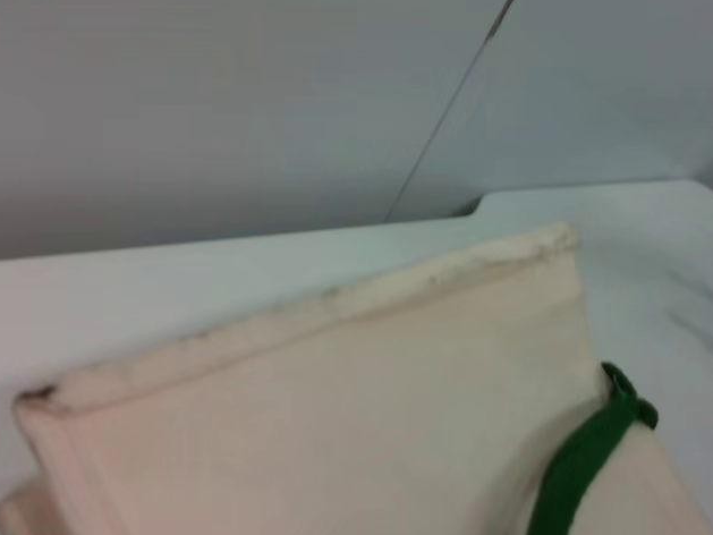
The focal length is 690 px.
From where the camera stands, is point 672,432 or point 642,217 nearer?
point 672,432

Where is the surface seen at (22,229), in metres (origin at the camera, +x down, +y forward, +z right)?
(-0.018, 0.322, -0.155)

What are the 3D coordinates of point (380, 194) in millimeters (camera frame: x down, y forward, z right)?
(-48, 455, 16)

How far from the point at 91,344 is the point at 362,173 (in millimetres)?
208

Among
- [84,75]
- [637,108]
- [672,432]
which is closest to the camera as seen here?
[84,75]

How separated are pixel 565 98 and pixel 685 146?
0.832 feet

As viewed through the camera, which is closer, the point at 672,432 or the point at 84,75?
the point at 84,75

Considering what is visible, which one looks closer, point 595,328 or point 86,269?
point 86,269

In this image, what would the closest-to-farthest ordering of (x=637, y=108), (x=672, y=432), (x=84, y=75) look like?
(x=84, y=75), (x=672, y=432), (x=637, y=108)

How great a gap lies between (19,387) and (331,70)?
0.683 feet

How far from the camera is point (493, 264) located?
1.405ft

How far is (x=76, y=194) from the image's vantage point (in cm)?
32.3

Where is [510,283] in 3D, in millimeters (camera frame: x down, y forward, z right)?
(10, 433, 96)

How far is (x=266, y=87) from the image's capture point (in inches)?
13.34

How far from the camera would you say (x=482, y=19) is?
0.389 m

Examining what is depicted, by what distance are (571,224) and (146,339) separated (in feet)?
1.182

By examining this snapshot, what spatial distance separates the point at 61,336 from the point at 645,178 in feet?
1.912

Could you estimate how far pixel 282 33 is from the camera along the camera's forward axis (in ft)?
1.054

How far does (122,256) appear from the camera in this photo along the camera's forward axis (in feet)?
1.032

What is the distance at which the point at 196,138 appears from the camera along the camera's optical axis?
337mm

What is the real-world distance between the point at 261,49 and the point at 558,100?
254mm

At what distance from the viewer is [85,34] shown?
0.270m

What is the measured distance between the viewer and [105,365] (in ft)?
0.876
